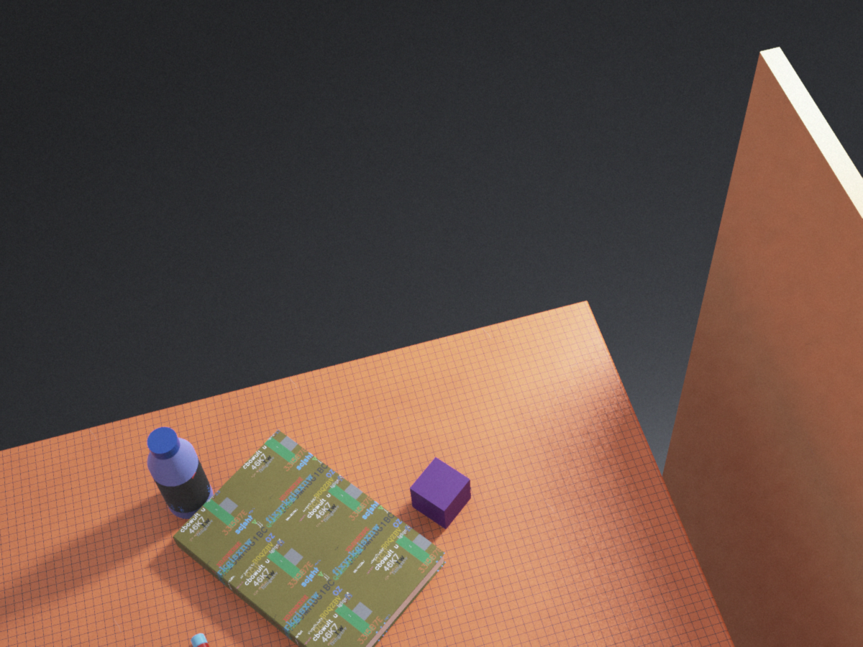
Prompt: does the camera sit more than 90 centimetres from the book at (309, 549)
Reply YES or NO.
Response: YES

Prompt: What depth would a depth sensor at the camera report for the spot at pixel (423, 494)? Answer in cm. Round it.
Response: roughly 124 centimetres

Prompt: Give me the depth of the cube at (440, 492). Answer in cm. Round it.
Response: roughly 124 centimetres

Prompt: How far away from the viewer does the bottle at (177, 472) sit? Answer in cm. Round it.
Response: roughly 121 centimetres

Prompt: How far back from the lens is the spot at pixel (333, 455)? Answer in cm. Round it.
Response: roughly 133 centimetres

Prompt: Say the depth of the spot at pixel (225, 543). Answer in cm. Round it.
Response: roughly 125 centimetres

